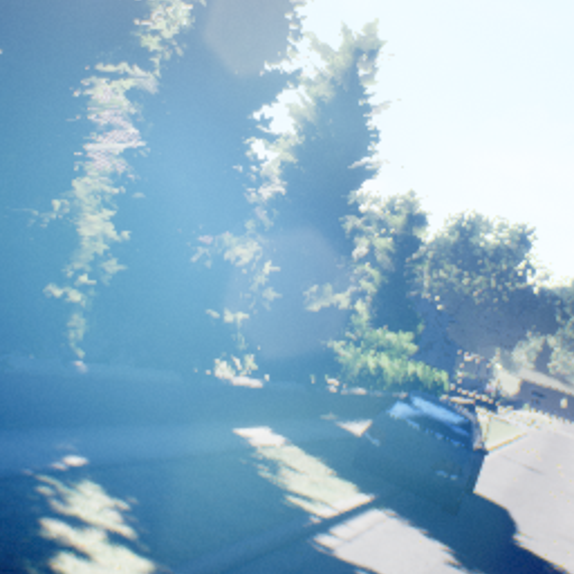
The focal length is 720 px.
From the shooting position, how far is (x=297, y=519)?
9365 millimetres

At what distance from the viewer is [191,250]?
1394 cm

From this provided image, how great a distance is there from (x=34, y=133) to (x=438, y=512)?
9285mm

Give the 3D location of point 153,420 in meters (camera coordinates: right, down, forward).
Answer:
(-2.16, 2.01, 12.14)

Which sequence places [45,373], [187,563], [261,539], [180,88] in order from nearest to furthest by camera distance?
[187,563], [261,539], [45,373], [180,88]

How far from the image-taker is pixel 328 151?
19741 mm

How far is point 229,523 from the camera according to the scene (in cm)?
827

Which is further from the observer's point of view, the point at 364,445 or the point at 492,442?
the point at 492,442

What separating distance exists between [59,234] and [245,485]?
408cm

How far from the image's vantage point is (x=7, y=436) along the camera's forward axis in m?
8.58

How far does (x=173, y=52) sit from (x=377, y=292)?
52.4m

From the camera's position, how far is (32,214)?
33.1 feet

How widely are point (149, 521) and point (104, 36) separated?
6.24 m

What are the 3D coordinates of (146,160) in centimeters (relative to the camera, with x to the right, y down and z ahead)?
(-266, -243, 1325)

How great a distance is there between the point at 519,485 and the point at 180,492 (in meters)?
14.3

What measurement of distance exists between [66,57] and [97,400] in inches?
191

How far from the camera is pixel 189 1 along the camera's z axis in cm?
1349

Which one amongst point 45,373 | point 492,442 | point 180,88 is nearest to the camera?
point 45,373

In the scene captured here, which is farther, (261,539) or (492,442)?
(492,442)

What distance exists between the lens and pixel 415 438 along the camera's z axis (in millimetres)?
13511

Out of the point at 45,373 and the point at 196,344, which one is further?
the point at 196,344

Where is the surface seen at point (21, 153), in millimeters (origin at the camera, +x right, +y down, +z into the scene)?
(-3460, -1756, 9066)

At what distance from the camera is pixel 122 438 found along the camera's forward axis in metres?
10.3
